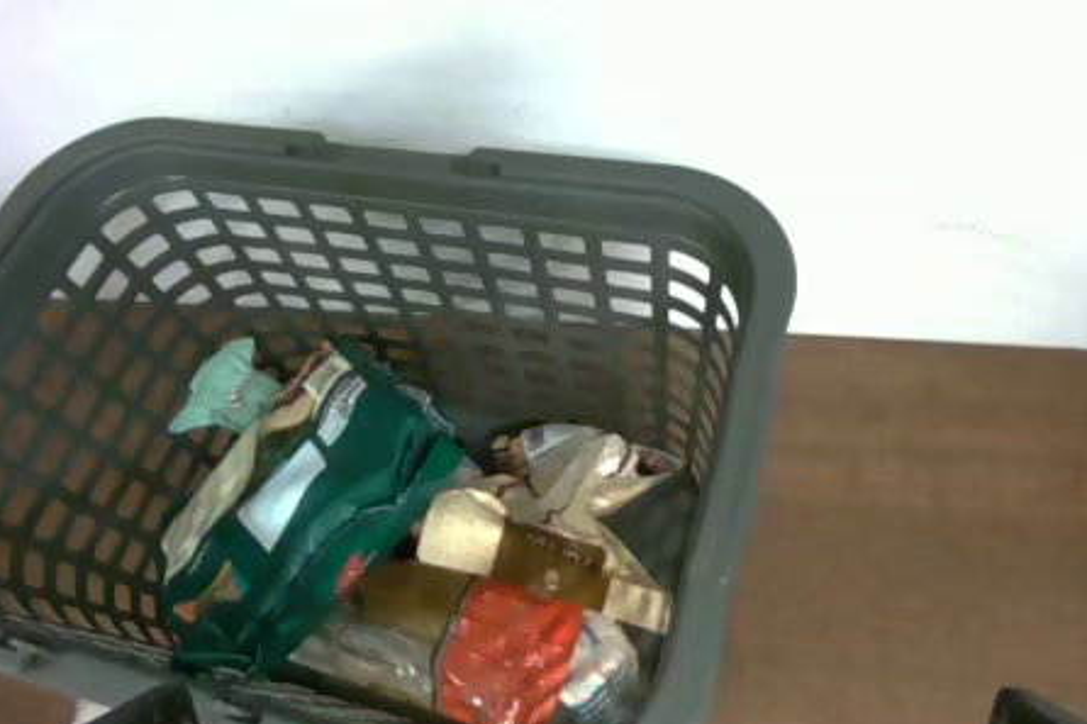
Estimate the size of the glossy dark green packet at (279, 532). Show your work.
Physical span ~ 19.7 cm
Opposite edges: (181, 637), (408, 395)
Span in the image = sqrt((408 - 181)**2 + (637 - 395)**2) = 332 px
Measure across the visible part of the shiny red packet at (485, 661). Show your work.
Physical span ~ 7.2 cm
Opposite edges: (443, 647), (561, 686)
Span in the image = sqrt((561 - 443)**2 + (686 - 647)**2) = 124 px
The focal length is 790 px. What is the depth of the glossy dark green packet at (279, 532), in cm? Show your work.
Distance = focal length * physical span / span in the image = 790 * 19.7 / 332 = 46.9 cm
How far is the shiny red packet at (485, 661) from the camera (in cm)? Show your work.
Distance = focal length * physical span / span in the image = 790 * 7.2 / 124 = 45.9 cm
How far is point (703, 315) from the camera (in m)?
0.434
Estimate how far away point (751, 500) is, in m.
0.310
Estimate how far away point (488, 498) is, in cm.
46.5
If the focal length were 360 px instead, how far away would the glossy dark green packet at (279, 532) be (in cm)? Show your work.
Distance = focal length * physical span / span in the image = 360 * 19.7 / 332 = 21.4 cm
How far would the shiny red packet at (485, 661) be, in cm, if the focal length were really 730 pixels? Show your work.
Distance = focal length * physical span / span in the image = 730 * 7.2 / 124 = 42.4 cm
